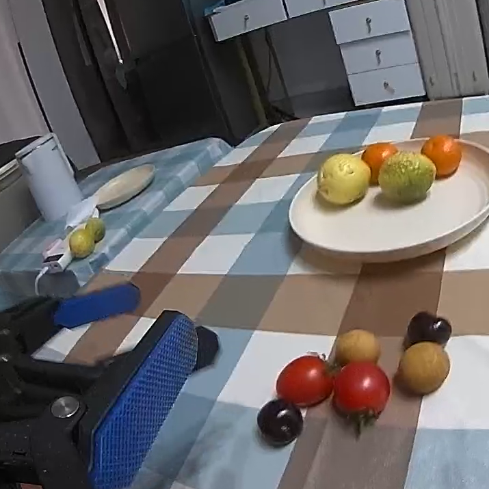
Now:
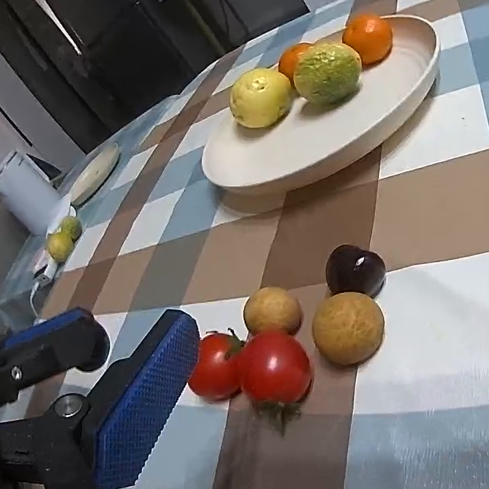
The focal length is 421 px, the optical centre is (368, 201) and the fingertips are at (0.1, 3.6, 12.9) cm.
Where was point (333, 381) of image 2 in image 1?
[402, 404]
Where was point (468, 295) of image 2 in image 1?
out of view
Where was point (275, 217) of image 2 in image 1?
[352, 280]
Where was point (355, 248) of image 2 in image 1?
[432, 315]
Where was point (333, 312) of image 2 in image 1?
[421, 352]
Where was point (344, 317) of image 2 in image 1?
[430, 357]
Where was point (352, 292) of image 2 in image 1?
[434, 342]
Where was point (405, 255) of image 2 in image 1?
[463, 327]
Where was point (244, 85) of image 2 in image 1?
[337, 166]
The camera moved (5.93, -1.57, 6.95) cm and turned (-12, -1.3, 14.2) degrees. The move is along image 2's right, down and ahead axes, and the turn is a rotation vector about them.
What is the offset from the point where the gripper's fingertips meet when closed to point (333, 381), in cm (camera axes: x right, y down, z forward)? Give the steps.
Match in image 1: (402, 404)
Lens distortion: too large to triangulate
Estimated depth ≈ 15.9 cm
Right of the camera ≈ -1.4 cm
Down from the camera ≈ 7.3 cm
Offset = (right, down, depth) - fingertips = (-1.4, 7.3, 15.9) - (0.1, 3.6, 12.9) = (-1.5, 3.7, 3.0) cm
Between the fingers? no
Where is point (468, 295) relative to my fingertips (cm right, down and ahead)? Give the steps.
Match in image 1: out of view, so can't triangulate
Estimated depth ≈ 16.0 cm
Right of the camera ≈ 3.9 cm
Down from the camera ≈ 3.7 cm
Offset = (right, down, depth) - fingertips = (3.9, 3.7, 16.0) - (0.1, 3.6, 12.9) = (3.8, 0.1, 3.1) cm
Between the fingers? no
